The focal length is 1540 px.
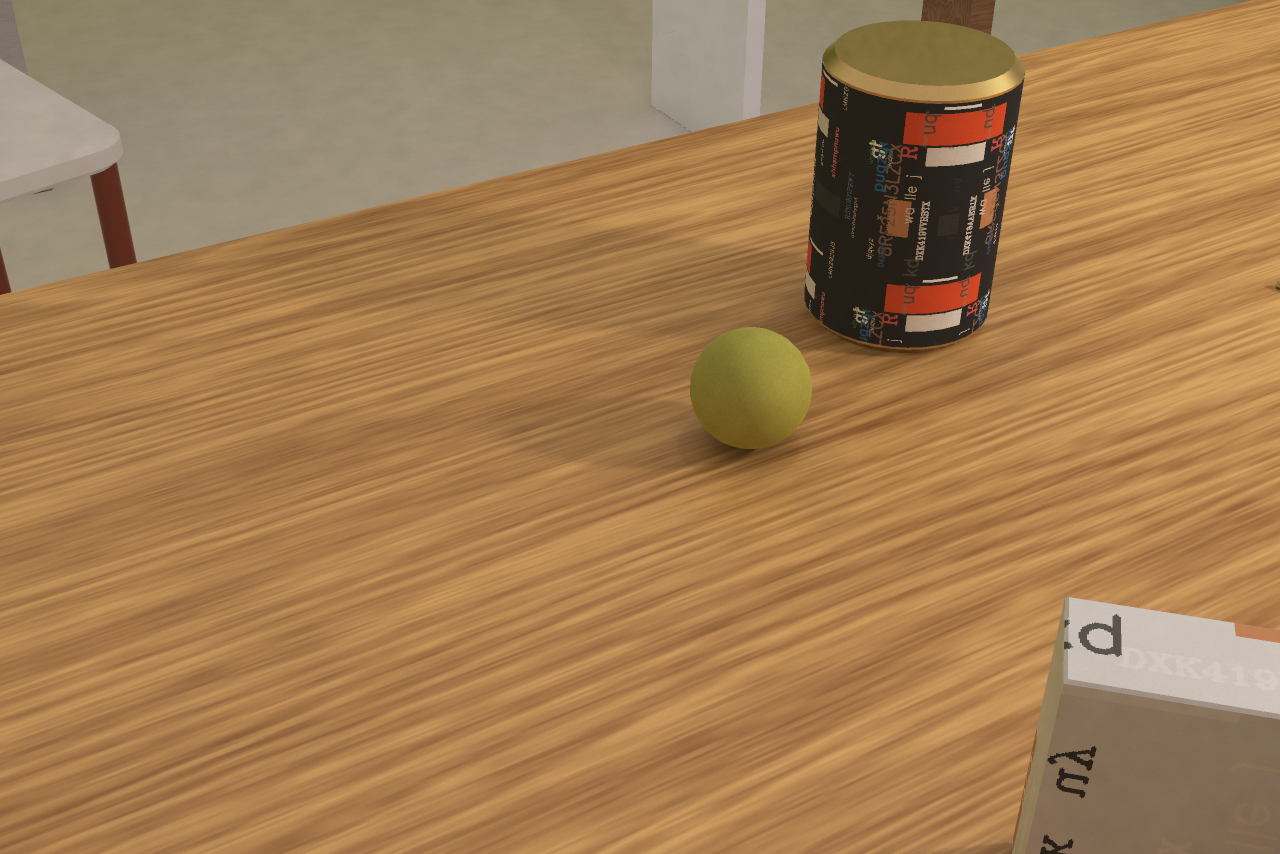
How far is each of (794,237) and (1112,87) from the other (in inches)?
10.09

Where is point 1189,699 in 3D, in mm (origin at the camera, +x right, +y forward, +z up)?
(116, 326, -58)

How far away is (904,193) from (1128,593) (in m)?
0.167

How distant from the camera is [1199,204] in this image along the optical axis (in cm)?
71.1

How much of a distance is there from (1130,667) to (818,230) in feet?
0.962

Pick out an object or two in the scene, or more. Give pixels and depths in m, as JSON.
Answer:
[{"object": "ball", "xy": [750, 388], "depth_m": 0.519}]

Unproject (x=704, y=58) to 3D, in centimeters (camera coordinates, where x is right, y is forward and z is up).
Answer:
(10.7, 254.9, 61.1)

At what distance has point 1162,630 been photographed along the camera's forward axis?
34.3cm

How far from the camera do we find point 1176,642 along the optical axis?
340 mm

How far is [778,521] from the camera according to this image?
51.2 centimetres

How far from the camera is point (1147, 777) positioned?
339 mm

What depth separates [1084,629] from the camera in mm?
344

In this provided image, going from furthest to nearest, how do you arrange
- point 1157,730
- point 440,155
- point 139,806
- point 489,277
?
point 440,155, point 489,277, point 139,806, point 1157,730

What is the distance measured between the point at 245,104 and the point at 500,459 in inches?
93.55

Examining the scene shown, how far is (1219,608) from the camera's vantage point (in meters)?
0.478

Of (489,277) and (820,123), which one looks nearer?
(820,123)

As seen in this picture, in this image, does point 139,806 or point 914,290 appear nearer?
point 139,806

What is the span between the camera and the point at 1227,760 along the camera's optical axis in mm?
331
